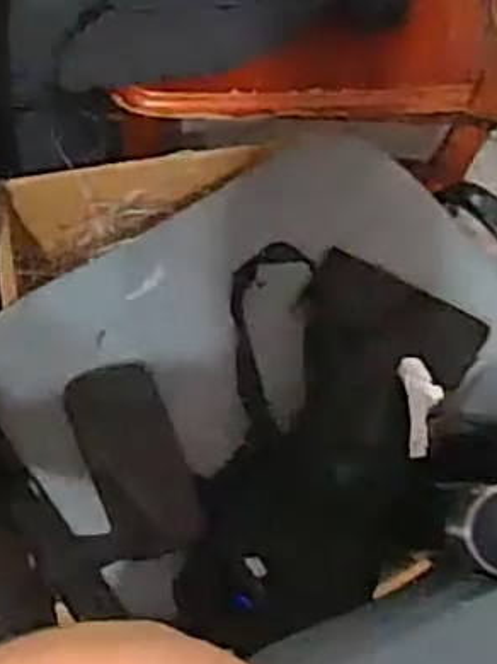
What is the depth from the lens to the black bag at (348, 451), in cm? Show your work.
Edge pixels: (354, 256), (243, 654)
True size parallel to the image plane ~ 34.1 cm
Size in the image = sqrt((354 - 243)**2 + (654 - 256)**2) = 413 px
Focal length ~ 980 px
Depth = focal length * true size / size in the image = 980 * 34.1 / 413 = 80.9 cm
